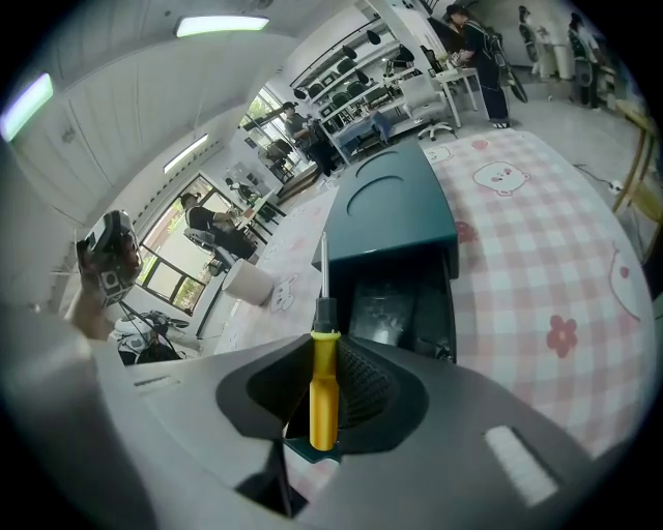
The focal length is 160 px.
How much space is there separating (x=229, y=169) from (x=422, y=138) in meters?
5.048

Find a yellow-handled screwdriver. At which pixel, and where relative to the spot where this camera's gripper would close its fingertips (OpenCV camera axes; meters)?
(322,387), offset (0.003, 0.036, -0.013)

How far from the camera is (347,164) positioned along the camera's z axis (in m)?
2.824

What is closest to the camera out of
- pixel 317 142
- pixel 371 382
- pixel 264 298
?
pixel 371 382

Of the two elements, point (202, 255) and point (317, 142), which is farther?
point (202, 255)

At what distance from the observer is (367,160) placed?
25.5 centimetres

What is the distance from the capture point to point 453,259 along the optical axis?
111 millimetres

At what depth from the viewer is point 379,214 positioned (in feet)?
0.515

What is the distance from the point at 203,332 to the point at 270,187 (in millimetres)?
5023

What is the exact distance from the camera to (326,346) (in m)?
0.096

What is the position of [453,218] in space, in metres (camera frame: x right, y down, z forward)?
(0.095, -0.033, 0.099)

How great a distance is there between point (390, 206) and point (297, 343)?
5.91 inches

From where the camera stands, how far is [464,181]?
0.581 ft

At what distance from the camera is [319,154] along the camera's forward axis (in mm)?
2722

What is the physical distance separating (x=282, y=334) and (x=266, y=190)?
553.6 cm

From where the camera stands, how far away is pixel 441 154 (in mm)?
236

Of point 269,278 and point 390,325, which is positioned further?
point 269,278

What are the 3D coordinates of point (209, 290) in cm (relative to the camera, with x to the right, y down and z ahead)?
(-357.9, 85.6, 406.6)
